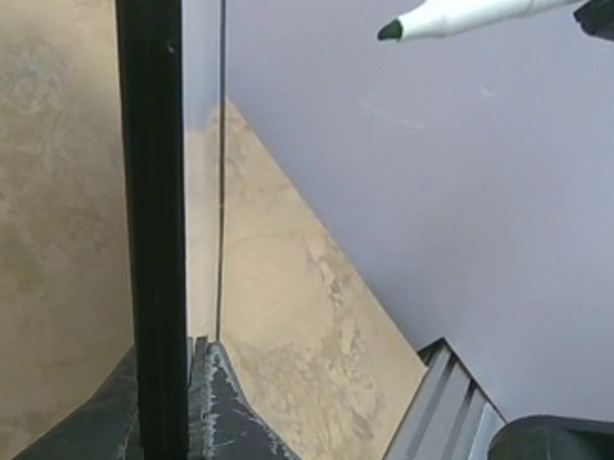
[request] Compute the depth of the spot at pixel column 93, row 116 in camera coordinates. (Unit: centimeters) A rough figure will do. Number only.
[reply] 48
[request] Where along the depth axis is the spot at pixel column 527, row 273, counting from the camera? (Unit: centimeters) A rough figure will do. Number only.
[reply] 66
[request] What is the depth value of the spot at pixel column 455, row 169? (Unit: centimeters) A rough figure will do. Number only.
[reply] 66
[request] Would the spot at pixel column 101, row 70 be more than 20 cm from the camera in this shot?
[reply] Yep.
